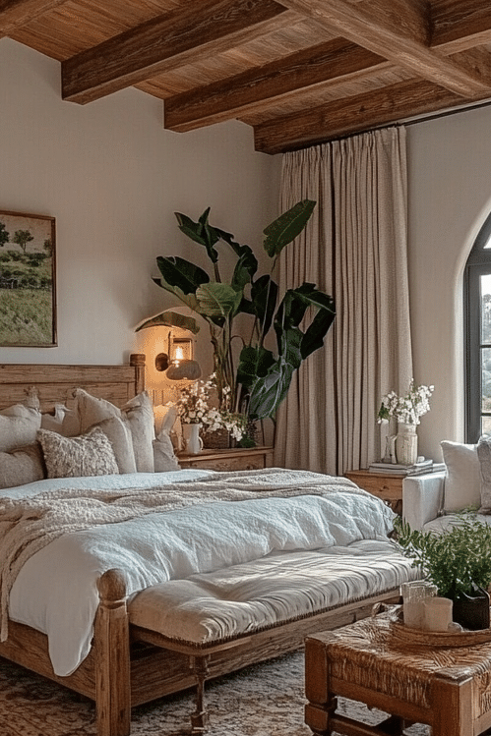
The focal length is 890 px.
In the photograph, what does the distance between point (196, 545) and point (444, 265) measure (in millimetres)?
3227

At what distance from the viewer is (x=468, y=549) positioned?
2830 millimetres

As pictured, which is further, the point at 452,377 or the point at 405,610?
the point at 452,377

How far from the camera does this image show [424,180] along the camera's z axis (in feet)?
20.1

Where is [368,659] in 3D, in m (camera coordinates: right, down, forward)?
(0.37, 0.87, 2.64)

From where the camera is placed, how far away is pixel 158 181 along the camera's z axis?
6369 millimetres

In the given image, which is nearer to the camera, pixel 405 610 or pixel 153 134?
pixel 405 610

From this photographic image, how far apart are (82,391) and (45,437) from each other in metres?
0.66

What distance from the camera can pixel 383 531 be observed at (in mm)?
4436

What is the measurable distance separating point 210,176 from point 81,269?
137 cm

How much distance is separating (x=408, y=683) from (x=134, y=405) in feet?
10.8

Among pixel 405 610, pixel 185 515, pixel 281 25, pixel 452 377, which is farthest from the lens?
pixel 452 377

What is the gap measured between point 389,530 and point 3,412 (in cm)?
235

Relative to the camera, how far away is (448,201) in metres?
5.99

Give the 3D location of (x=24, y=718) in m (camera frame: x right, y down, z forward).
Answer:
(-0.80, 1.28, 3.26)

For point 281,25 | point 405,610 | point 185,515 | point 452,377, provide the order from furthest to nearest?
1. point 452,377
2. point 281,25
3. point 185,515
4. point 405,610

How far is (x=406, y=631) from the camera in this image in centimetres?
273

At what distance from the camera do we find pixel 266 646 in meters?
3.37

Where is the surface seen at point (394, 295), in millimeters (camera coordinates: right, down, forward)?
(1047, -513, 6254)

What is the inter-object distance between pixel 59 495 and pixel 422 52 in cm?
299

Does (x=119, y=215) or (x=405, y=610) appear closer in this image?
(x=405, y=610)

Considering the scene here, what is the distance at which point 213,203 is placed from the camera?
6706mm

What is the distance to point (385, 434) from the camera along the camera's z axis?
20.6 feet
